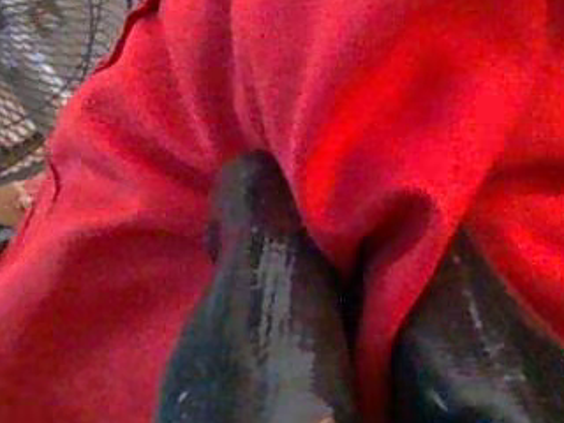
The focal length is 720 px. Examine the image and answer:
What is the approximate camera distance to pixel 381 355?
65 mm

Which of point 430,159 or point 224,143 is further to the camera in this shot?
point 224,143

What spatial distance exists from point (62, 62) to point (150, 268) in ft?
1.352

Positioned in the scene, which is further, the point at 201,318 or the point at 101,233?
the point at 101,233

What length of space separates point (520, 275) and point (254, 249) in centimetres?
5.2

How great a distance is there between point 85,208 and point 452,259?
0.082m

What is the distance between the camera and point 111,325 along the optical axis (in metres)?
0.128

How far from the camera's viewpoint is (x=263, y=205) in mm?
73

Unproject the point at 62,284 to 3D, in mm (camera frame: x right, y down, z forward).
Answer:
(-40, 13, 131)

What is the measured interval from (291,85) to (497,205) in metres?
0.045

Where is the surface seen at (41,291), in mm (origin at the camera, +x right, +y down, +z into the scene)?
(-45, 15, 133)

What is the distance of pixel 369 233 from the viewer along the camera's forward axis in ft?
0.223

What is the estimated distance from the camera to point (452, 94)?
6.9 cm

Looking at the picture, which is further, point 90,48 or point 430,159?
point 90,48

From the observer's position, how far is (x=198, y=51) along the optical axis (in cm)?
10.3

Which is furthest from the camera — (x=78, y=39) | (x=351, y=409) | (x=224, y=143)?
(x=78, y=39)

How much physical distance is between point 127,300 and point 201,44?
1.92 inches

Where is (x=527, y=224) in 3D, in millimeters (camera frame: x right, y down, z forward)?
(37, 2, 107)

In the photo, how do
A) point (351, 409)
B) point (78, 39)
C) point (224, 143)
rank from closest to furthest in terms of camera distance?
point (351, 409) < point (224, 143) < point (78, 39)

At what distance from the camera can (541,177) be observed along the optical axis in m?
0.108

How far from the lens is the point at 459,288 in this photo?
0.063 m

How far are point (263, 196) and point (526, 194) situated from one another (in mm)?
52

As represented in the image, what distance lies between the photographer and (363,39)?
0.066 metres
